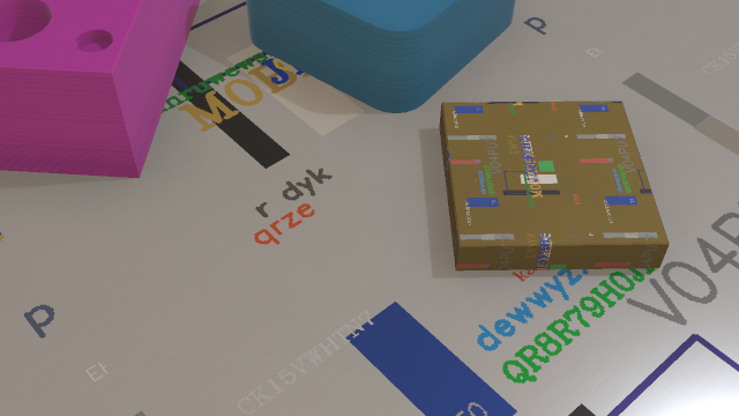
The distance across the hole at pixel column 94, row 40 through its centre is 2 centimetres.
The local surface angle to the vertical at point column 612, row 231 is 90°.
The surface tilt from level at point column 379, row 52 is 90°.
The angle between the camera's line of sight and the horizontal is 48°.
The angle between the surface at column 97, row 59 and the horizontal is 0°.
